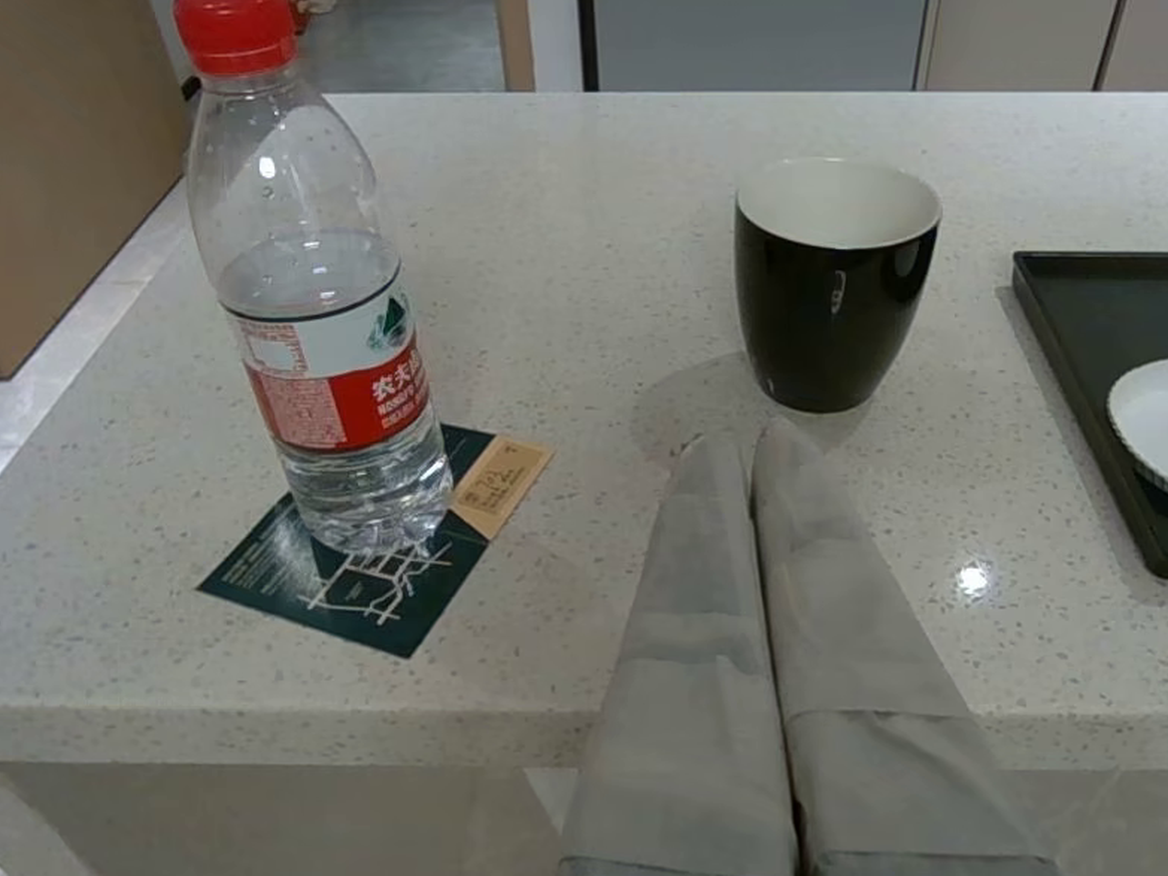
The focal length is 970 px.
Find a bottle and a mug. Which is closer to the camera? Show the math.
Bottle: pixel (281, 182), depth ≈ 30.3 cm
Mug: pixel (839, 220), depth ≈ 47.9 cm
Compare the depths: 30.3 < 47.9
Answer: bottle
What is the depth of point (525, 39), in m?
2.195
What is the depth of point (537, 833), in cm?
121.9
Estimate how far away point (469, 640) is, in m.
0.376
